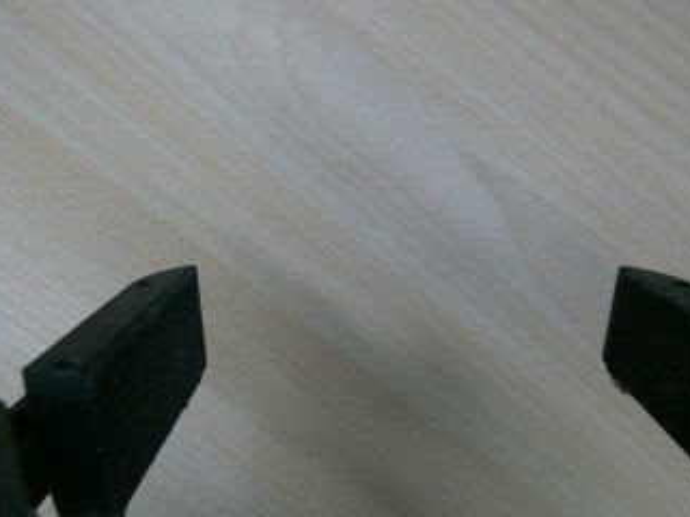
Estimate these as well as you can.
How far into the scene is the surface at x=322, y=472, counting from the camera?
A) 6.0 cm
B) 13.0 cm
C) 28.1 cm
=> B
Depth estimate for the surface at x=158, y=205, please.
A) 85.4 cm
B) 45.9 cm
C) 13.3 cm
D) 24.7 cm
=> C
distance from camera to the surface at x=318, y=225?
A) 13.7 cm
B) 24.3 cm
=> A
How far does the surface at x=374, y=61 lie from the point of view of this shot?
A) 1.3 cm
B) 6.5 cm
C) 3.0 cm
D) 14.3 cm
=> D
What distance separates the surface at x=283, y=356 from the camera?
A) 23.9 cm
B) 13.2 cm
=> B
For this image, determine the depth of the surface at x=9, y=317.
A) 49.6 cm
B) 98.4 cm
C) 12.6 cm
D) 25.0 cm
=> C
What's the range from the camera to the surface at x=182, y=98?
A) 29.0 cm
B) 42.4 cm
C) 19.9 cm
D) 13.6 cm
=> D
